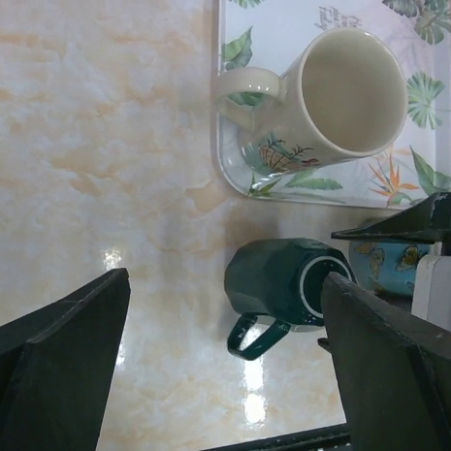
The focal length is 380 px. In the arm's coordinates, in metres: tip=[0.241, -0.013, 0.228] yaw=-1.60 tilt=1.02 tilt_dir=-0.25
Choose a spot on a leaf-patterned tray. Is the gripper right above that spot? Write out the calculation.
Leaf-patterned tray: at (264, 33)
Where the gripper would land: (147, 279)
Offset right in the image ≈ 0.114 m
Offset up in the image ≈ 0.257 m
Image right, in the arm's axes = (cos(yaw), sin(yaw)) = (cos(-1.60), sin(-1.60)) = (-0.029, -1.000)
Image up, in the arm's axes = (-sin(yaw), cos(yaw)) = (1.000, -0.029)
Move = offset right × image right + offset up × image up = 0.114 × (-0.029, -1.000) + 0.257 × (1.000, -0.029) = (0.254, -0.121) m
Goal = tip + move = (0.241, -0.013) + (0.254, -0.121) = (0.495, -0.134) m
Distance to move = √(0.254² + (-0.121)²) = 0.281 m
Lined up (within 0.02 m)? 0.281 ≥ 0.02, so no
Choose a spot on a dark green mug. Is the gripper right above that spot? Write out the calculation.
Dark green mug: at (274, 276)
Where the gripper would land: (147, 279)
Offset right in the image ≈ 0.089 m
Offset up in the image ≈ 0.002 m
Image right, in the arm's axes = (cos(yaw), sin(yaw)) = (cos(-1.60), sin(-1.60)) = (-0.029, -1.000)
Image up, in the arm's axes = (-sin(yaw), cos(yaw)) = (1.000, -0.029)
Move = offset right × image right + offset up × image up = 0.089 × (-0.029, -1.000) + 0.002 × (1.000, -0.029) = (-0.001, -0.089) m
Goal = tip + move = (0.241, -0.013) + (-0.001, -0.089) = (0.240, -0.102) m
Distance to move = √((-0.001)² + (-0.089)²) = 0.089 m
Lined up (within 0.02 m)? 0.089 ≥ 0.02, so no
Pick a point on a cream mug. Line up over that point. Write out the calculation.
Cream mug: at (337, 109)
Where the gripper would land: (147, 279)
Offset right in the image ≈ 0.147 m
Offset up in the image ≈ 0.146 m
Image right, in the arm's axes = (cos(yaw), sin(yaw)) = (cos(-1.60), sin(-1.60)) = (-0.029, -1.000)
Image up, in the arm's axes = (-sin(yaw), cos(yaw)) = (1.000, -0.029)
Move = offset right × image right + offset up × image up = 0.147 × (-0.029, -1.000) + 0.146 × (1.000, -0.029) = (0.142, -0.151) m
Goal = tip + move = (0.241, -0.013) + (0.142, -0.151) = (0.383, -0.164) m
Distance to move = √(0.142² + (-0.151)²) = 0.207 m
Lined up before the move (within 0.02 m)? 0.207 ≥ 0.02, so no
